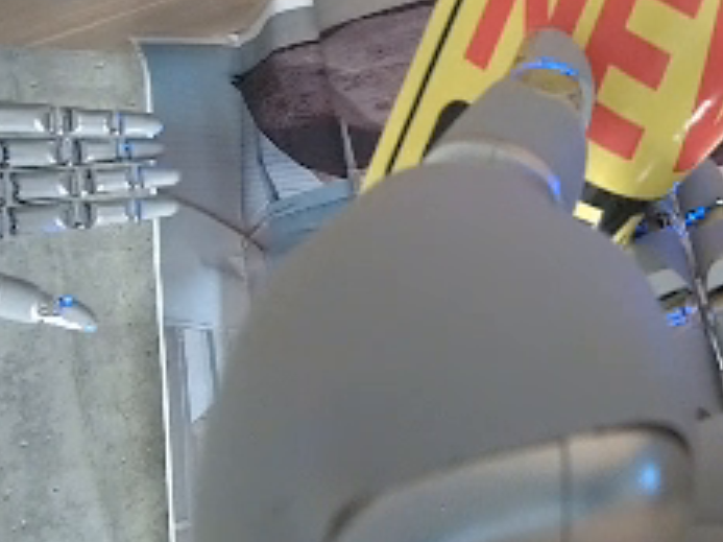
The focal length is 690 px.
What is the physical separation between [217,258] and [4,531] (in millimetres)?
361

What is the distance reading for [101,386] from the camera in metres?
1.109

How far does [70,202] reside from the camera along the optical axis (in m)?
0.574

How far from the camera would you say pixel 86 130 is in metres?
0.569

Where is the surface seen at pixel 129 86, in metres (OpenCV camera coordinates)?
(-0.295, -0.239, 1.107)

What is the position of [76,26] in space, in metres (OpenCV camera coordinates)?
(-0.312, -0.270, 0.963)

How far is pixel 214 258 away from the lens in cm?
105.9

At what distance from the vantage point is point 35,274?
1.058m

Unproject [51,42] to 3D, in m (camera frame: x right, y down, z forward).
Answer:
(-0.359, -0.268, 1.031)

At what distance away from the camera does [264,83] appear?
0.971 m

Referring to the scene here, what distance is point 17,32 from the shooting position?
0.973m

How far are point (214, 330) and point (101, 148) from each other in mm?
509

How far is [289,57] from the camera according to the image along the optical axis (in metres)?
0.907

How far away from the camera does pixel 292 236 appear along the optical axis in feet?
3.263

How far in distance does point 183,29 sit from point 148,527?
0.630 m
